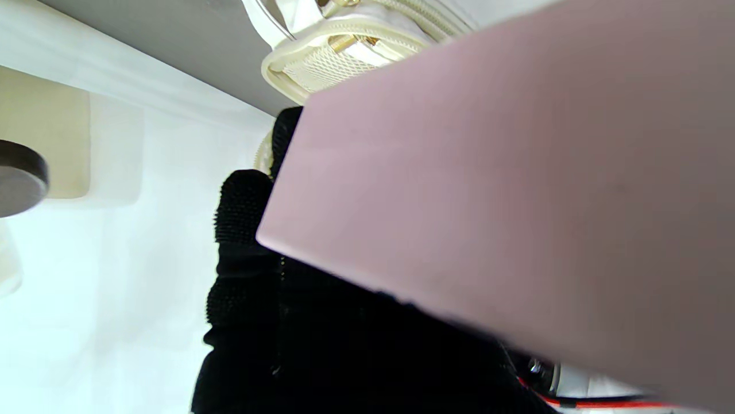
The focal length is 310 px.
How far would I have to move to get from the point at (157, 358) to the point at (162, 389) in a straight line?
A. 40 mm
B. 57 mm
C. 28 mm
A. 40 mm
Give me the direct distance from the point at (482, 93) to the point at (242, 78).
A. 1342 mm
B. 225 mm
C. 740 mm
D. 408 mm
D. 408 mm
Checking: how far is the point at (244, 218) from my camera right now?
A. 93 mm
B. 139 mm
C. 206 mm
A. 93 mm
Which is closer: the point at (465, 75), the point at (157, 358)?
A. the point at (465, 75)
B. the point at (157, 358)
A. the point at (465, 75)
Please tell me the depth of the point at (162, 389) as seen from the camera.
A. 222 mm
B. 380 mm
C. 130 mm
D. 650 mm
B. 380 mm
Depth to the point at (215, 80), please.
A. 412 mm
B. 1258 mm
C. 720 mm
A. 412 mm
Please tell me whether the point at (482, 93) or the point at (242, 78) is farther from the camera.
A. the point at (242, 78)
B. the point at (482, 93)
A. the point at (242, 78)
